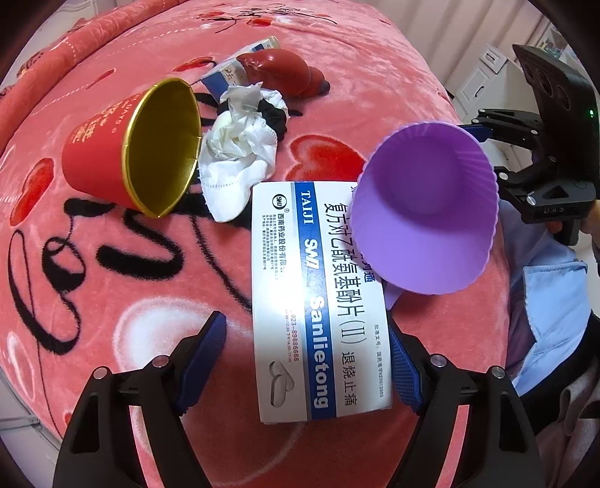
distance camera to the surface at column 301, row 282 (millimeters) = 92
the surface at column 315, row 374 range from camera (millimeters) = 80
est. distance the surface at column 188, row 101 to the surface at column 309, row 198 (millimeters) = 90
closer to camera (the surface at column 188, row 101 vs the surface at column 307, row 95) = surface at column 188, row 101
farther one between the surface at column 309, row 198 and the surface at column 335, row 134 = surface at column 335, row 134
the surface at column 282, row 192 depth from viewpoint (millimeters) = 107
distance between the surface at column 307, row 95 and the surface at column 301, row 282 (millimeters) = 151
